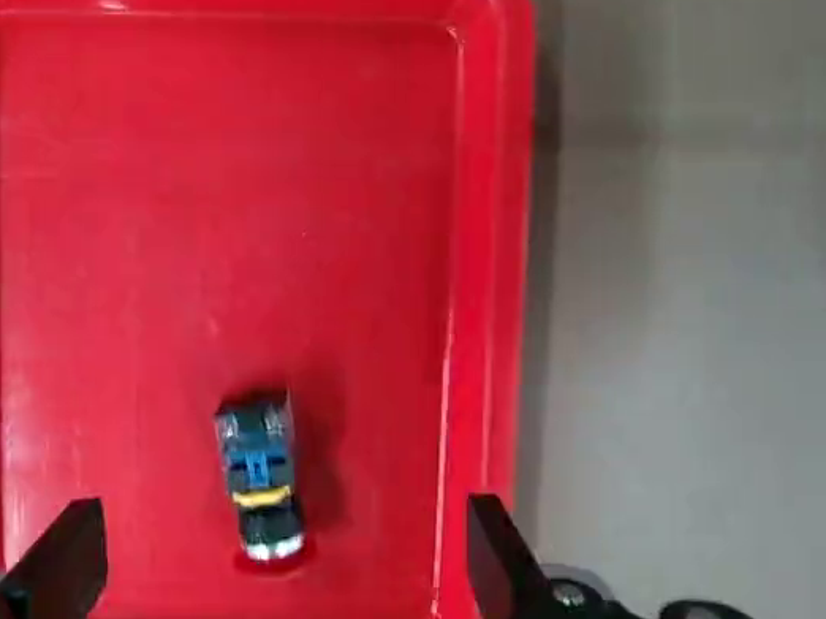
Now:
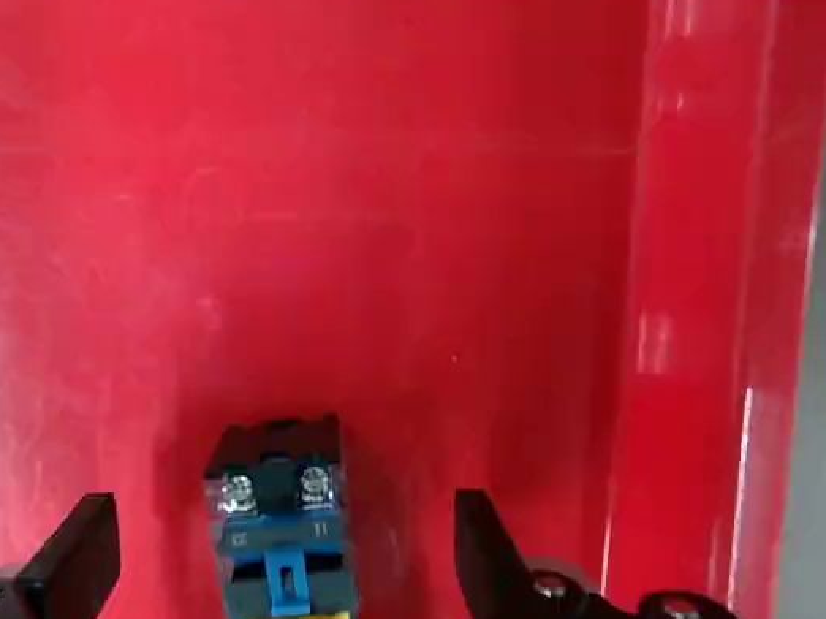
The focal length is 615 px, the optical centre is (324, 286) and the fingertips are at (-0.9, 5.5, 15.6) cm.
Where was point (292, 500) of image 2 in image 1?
[259, 429]
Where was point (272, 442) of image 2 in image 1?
[248, 402]
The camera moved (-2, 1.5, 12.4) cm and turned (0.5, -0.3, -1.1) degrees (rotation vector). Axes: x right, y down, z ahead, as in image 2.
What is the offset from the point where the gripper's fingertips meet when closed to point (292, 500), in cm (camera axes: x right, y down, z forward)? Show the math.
Match in image 1: (259, 429)
Lens distortion: small
Corrected for the turn = (259, 429) rotated by (-0.5, 0.3, 1.1) degrees = (259, 433)
Parallax in y = 433 - 500 = -67 px
Pixels from centre = 433 - 286 = 147 px
Depth = (focal length * move down - pixels from centre * move ahead) / parallax = (615 * 1.5 - 147 * 12.4) / (-67) = (922.5 - 1822.8) / (-67) = -900.3 / (-67) = 13.4 cm
Right of the camera = (x - centre x) * depth / focal length = (292 - 324) * 13.4 / 615 = -0.7 cm
Down from the camera = (y - centre y) * depth / focal length = (500 - 286) * 13.4 / 615 = 4.7 cm
From the fingertips = (right, down, depth) - fingertips = (-0.7, 4.7, 13.4) - (-0.9, 5.5, 15.6) = (0.2, -0.8, -2.2) cm
Between the fingers? maybe
